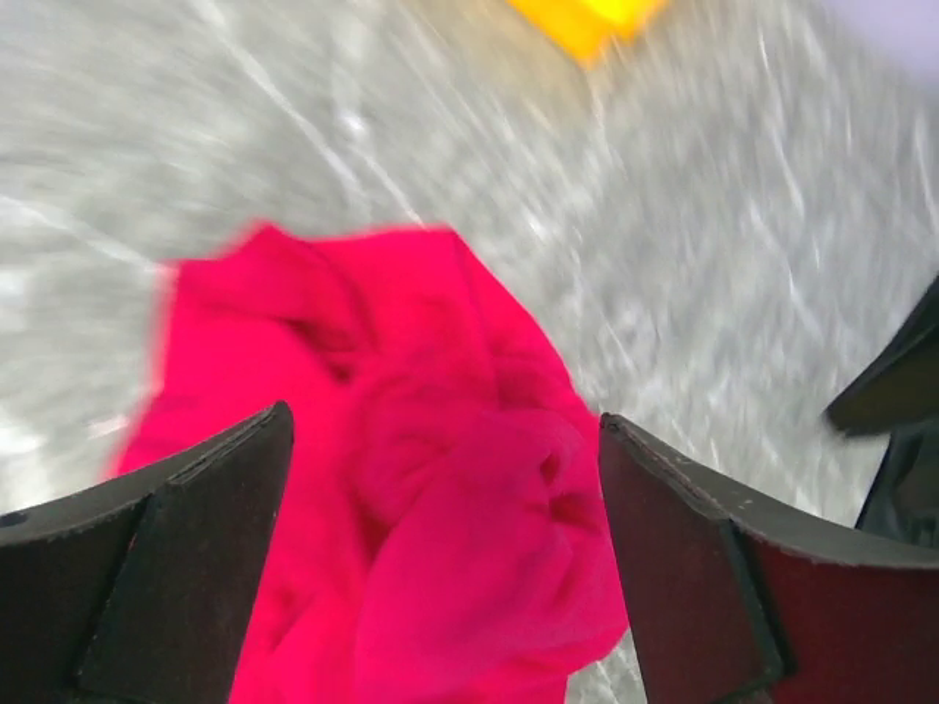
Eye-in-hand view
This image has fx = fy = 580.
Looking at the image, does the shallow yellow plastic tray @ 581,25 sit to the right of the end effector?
Yes
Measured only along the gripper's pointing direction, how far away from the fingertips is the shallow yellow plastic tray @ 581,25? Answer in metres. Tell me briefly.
About 0.347 meters.
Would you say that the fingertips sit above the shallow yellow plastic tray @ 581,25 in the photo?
No.
